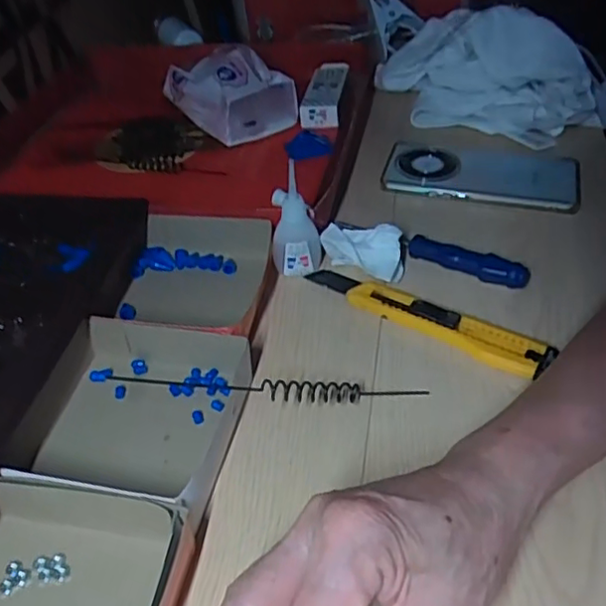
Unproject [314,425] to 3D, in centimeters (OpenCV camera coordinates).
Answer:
(0.7, 7.2, 36.4)

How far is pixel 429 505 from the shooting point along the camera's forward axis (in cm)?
24.5

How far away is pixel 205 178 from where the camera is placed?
0.566 metres

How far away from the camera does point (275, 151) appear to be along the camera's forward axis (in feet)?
1.940

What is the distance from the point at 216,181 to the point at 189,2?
0.411 m

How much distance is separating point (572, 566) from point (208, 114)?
49.1 cm

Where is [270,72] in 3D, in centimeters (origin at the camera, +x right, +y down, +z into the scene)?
(-3.1, -22.1, 59.1)

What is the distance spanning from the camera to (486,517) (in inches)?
9.88

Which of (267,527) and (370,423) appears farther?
(370,423)

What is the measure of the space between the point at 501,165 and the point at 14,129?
483 millimetres

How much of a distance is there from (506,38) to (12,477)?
546mm

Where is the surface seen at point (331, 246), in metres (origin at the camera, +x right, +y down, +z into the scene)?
(0.021, -0.041, 0.452)

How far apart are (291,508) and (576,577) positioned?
14.2 centimetres

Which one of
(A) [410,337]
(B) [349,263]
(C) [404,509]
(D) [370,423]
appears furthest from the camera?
(B) [349,263]

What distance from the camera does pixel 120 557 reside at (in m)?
0.311

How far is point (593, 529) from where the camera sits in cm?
30.7

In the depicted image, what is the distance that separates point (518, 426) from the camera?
29.0cm

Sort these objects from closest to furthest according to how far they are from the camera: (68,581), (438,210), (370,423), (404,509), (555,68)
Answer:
(404,509) < (68,581) < (370,423) < (438,210) < (555,68)

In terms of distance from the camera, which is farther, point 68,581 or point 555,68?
point 555,68

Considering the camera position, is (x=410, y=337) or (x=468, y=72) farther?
(x=468, y=72)

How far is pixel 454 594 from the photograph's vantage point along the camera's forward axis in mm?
234

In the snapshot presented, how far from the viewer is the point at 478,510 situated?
25.2cm

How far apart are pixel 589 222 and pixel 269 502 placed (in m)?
0.348
